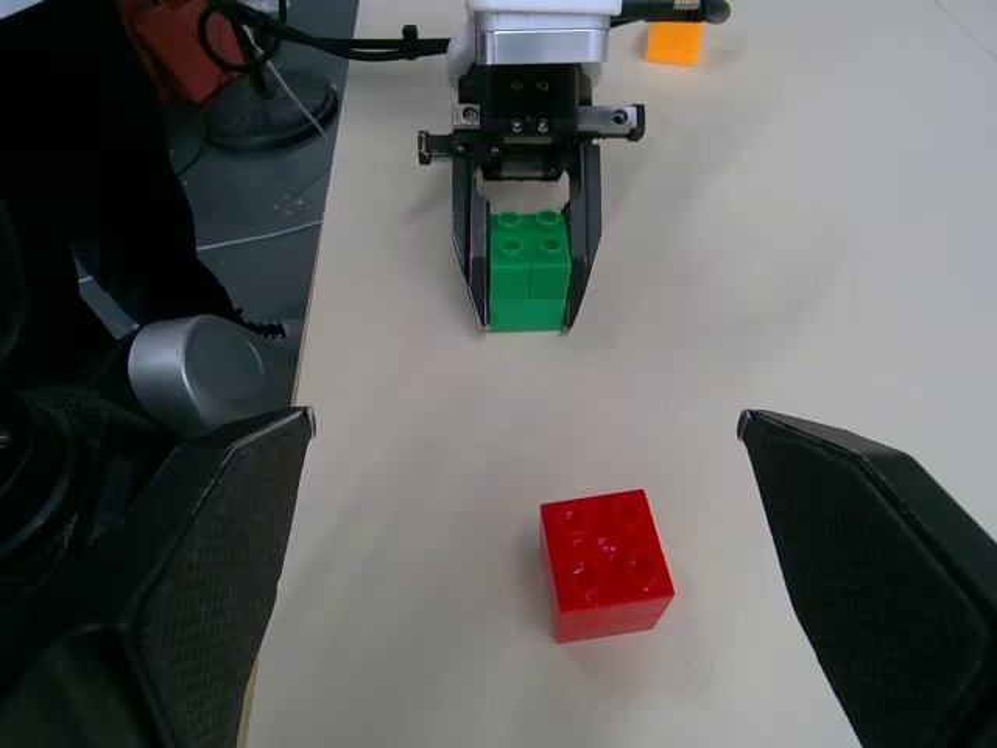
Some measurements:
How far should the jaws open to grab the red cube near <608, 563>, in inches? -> 1.2 in
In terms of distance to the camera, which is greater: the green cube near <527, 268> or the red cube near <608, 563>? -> the green cube
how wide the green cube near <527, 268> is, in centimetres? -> I'd put it at 2.9 cm.
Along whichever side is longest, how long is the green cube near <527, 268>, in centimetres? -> Looks like 4.6 cm.
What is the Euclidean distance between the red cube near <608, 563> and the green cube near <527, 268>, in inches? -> ~4.3 in
